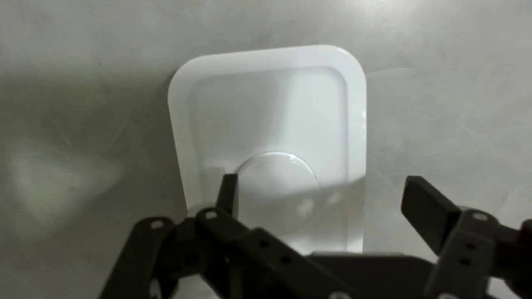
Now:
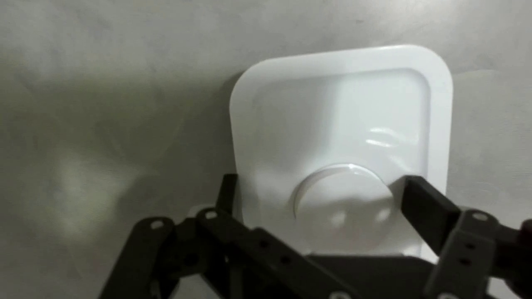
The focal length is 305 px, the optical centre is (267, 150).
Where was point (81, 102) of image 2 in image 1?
[27, 95]
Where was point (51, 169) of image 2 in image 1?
out of view
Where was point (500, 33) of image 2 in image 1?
[412, 35]
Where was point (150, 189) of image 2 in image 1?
[101, 178]
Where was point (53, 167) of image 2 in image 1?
[0, 159]
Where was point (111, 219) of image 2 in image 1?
[63, 209]
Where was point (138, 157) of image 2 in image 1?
[87, 148]
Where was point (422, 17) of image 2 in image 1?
[346, 20]
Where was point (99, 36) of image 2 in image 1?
[43, 30]
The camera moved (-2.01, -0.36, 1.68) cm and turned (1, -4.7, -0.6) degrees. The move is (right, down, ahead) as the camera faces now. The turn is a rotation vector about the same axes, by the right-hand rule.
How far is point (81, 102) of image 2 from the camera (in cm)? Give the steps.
Same point in image 1: (27, 95)
Lens distortion: small
Without the rotation = (27, 95) rotated by (-1, 4.7, 0.6) degrees = (66, 101)
Parallax in x = 66 − 81 = -15 px
Pixels from centre = 66 − 267 = -201 px
Depth = (focal length × move right − pixels from centre × move ahead) / parallax = (305 × (-2.01) − (-201) × 1.68) / (-15) = (-613.05 − (-337.68)) / (-15) = -275.37 / (-15) = 18.4 cm
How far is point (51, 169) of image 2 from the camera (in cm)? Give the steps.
Same point in image 1: out of view, so can't triangulate
Depth ≈ 20.1 cm
